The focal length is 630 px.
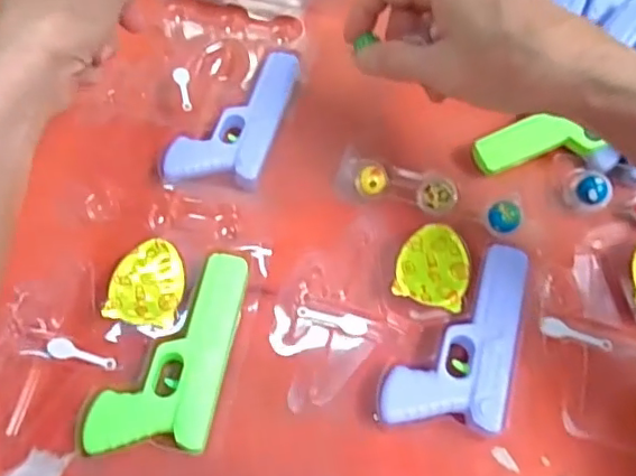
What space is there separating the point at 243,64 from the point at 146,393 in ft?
0.792

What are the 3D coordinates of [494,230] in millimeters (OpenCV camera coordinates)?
(104, -5, 386)

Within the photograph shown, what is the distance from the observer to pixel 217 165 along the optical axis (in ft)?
1.274

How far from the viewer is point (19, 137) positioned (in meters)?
0.269

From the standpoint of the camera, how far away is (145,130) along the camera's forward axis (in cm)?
41.1

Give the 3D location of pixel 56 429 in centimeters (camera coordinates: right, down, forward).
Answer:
(-13.6, 9.9, 31.9)

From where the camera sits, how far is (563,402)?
0.342 meters

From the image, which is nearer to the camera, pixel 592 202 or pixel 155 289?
pixel 155 289

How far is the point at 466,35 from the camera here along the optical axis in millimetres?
304

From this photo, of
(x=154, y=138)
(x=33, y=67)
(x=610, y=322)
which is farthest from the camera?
(x=154, y=138)

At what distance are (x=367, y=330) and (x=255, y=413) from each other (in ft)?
0.247

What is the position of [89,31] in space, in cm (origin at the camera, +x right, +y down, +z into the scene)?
(-11.5, -10.4, 30.7)

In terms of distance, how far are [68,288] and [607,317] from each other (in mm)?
306

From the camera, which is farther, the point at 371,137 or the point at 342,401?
the point at 371,137

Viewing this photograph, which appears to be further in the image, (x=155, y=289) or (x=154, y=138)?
(x=154, y=138)

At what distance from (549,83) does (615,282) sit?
14.6cm

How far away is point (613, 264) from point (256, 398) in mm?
218

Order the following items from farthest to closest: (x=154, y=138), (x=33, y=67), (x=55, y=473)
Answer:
(x=154, y=138) > (x=55, y=473) > (x=33, y=67)

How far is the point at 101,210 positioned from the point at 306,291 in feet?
0.447

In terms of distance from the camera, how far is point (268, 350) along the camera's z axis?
0.342 meters

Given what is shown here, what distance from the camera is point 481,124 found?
0.422m

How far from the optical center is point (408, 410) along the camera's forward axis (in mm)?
325

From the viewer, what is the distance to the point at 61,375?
326mm
